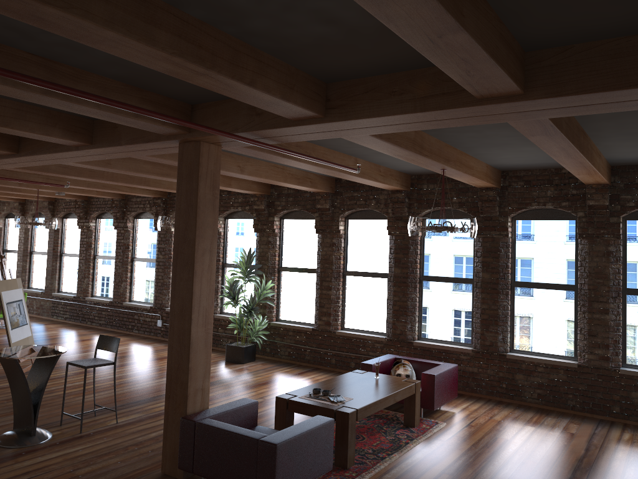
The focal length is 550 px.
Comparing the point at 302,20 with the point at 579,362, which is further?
the point at 579,362

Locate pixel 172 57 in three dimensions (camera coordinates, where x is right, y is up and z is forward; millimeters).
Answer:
(-789, 847, 2982)

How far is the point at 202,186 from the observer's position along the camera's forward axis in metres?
5.16

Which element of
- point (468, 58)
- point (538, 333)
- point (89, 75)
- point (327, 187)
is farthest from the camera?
point (327, 187)

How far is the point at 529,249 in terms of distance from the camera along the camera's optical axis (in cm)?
822

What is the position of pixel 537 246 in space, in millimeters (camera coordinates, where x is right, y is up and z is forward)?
(3229, -474, 8161)

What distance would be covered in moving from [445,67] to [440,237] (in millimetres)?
4192

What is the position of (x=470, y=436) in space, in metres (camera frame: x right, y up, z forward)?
(1.77, -2.60, 6.44)

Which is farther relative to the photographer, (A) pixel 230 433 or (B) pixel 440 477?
(B) pixel 440 477

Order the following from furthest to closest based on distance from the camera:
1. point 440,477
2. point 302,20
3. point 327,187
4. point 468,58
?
point 327,187, point 440,477, point 302,20, point 468,58

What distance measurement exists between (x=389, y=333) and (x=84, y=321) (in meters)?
8.35

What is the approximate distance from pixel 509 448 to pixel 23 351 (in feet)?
17.6

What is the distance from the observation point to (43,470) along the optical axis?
506 centimetres

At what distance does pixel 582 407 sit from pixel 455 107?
5.75 meters

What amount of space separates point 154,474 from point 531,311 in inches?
221

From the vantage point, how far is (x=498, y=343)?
818cm

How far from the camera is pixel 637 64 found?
309 cm

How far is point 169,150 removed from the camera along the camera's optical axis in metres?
5.76

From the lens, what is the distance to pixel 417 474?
530 centimetres

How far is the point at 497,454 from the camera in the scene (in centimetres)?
589

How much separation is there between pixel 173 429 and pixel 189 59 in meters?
3.51

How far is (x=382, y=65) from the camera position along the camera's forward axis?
3779 millimetres

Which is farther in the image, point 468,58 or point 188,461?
point 188,461
